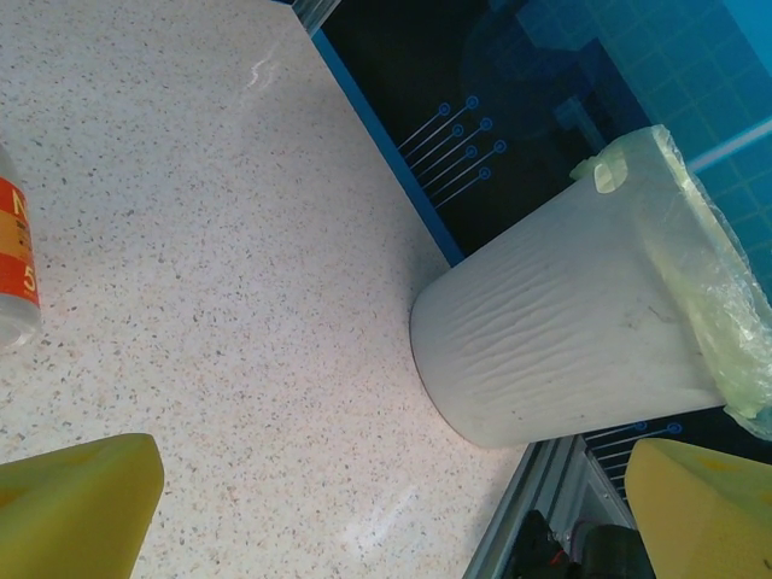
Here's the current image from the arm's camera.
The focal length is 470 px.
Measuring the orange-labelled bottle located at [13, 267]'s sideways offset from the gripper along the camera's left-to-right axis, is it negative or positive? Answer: negative
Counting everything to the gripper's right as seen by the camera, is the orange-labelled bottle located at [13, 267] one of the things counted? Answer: no
